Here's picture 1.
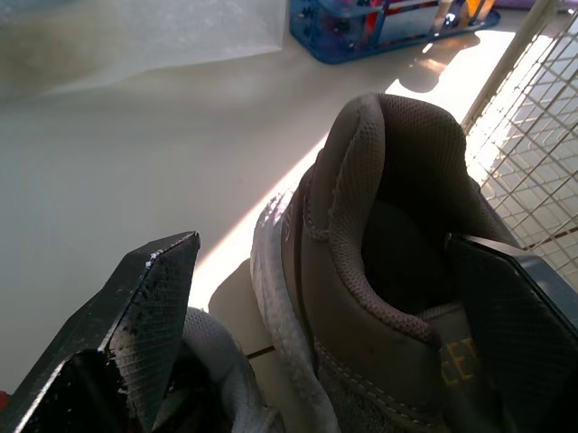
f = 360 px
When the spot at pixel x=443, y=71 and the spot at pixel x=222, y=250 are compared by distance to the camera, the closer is the spot at pixel x=222, y=250.
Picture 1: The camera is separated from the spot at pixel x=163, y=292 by 0.075 metres.
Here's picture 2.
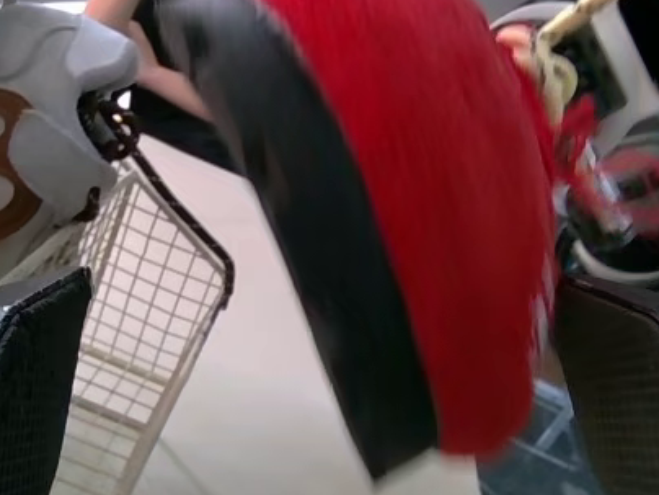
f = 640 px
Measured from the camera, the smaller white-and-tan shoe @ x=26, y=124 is 0.212 metres away.
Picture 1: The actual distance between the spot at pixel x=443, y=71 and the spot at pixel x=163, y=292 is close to 0.340 metres.
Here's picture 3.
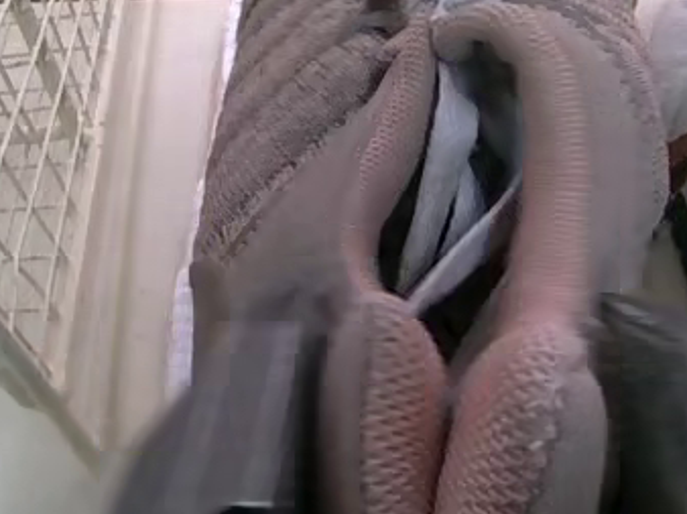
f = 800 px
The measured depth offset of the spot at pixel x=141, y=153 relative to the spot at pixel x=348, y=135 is 0.109 metres.
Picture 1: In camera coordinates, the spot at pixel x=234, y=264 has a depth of 0.178 metres.
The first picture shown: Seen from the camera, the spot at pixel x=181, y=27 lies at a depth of 0.255 metres.
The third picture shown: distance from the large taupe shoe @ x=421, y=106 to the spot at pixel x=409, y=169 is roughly 0.009 metres
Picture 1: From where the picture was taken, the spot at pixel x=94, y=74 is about 0.244 metres away.
